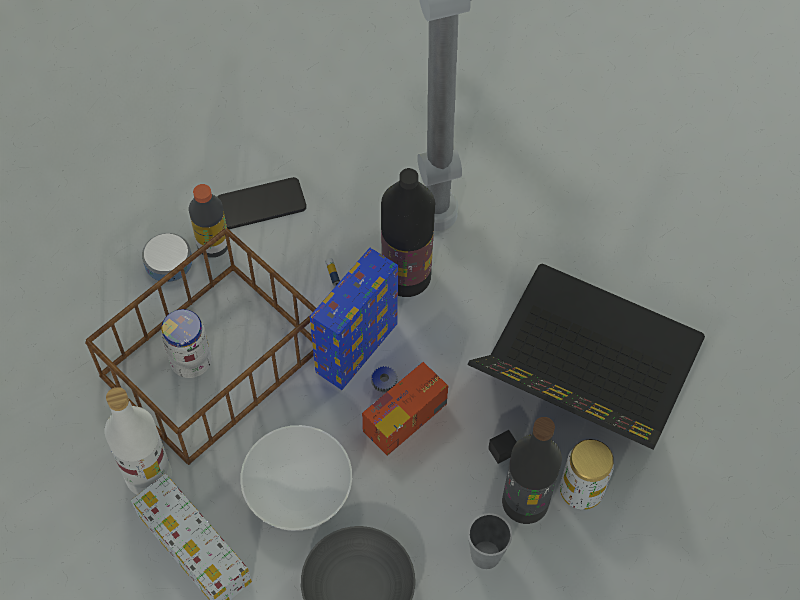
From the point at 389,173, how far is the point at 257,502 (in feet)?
2.251

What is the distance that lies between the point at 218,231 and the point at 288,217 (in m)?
0.158

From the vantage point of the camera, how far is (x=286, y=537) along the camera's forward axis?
216.3 centimetres

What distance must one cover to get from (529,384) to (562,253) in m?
0.370

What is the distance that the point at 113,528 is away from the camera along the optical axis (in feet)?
7.112

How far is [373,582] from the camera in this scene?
2124mm

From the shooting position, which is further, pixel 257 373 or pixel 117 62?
pixel 117 62

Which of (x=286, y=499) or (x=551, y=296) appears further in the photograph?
(x=551, y=296)

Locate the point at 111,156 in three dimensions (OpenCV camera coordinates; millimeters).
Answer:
(-536, -267, 2519)

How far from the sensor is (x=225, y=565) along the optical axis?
2066mm

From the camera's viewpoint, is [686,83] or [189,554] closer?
[189,554]

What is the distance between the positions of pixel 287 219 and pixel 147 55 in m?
0.473

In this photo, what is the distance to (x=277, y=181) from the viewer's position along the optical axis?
97.84 inches

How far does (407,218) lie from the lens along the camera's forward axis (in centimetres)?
216.8

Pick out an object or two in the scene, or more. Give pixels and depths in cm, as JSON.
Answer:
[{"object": "cup", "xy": [488, 539], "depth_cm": 215.2}, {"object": "jar", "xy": [586, 474], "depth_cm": 207.8}]

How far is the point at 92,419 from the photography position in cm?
226.0

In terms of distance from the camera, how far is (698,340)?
2328 mm

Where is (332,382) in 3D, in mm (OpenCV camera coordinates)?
(-114, 139, 2289)
